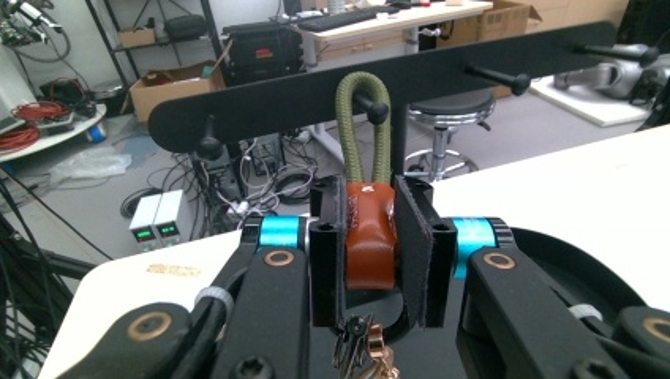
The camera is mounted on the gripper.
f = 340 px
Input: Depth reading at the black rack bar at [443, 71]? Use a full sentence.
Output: The distance between the lens and the black rack bar at [443, 71] is 17.5 centimetres.
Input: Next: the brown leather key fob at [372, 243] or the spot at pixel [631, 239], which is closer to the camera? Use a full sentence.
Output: Comparing how far the brown leather key fob at [372, 243] and the spot at pixel [631, 239] are from the camera, the nearer is the brown leather key fob at [372, 243].
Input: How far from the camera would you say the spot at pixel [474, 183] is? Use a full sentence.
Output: The camera is separated from the spot at pixel [474, 183] by 42.0 centimetres.
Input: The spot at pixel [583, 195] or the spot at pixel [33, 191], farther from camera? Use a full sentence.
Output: Given the spot at pixel [583, 195] and the spot at pixel [33, 191], the farther one from the lens is the spot at pixel [33, 191].
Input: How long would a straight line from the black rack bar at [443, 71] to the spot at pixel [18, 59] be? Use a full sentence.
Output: The actual distance between the black rack bar at [443, 71] and the spot at pixel [18, 59] is close to 309.8 centimetres.
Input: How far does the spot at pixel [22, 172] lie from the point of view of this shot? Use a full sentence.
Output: The distance from the camera to the spot at pixel [22, 172] comes out to 198.3 centimetres.
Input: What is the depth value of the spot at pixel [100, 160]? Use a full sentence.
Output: Looking through the camera, the spot at pixel [100, 160] is about 200.4 centimetres away.
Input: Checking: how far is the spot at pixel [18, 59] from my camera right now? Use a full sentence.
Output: From where the picture was taken, the spot at pixel [18, 59] is about 225.6 centimetres away.
